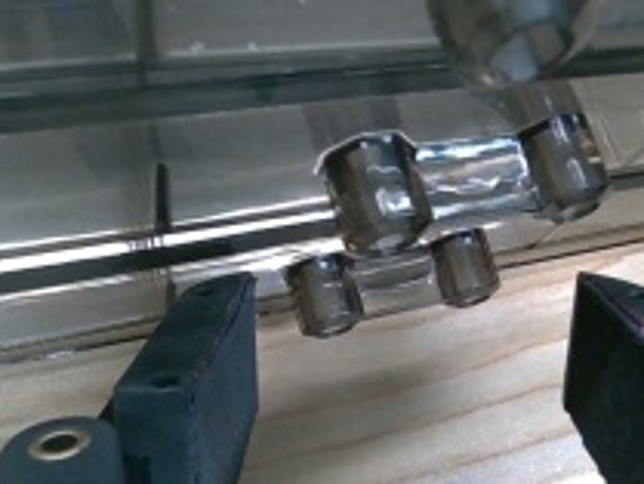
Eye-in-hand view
**Question:** Calculate the distance from pixel (254,100) to the wall at (4,149).
**Answer:** 2.5 cm

**Question:** If you measured from the camera, how much farther would pixel (103,294) be than the wall at (4,149)?
**Answer:** 3.0 cm

**Question:** What's the z-distance of pixel (109,470) from the camera?
**Answer:** 6.0 cm

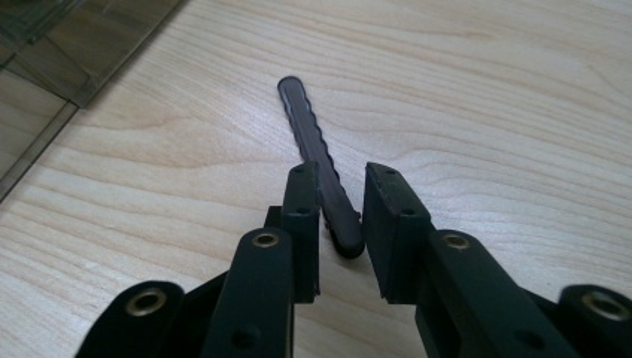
**Question:** Calculate the distance from pixel (157,120) to the thin dark strip at (307,134).
**Answer:** 6.7 cm

**Question:** If you measured from the camera, how much farther would pixel (181,55) be than the box at (45,67)?
**Answer:** 3.5 cm

**Question:** What's the z-distance of pixel (231,38) from the camera?
**Answer:** 15.7 cm

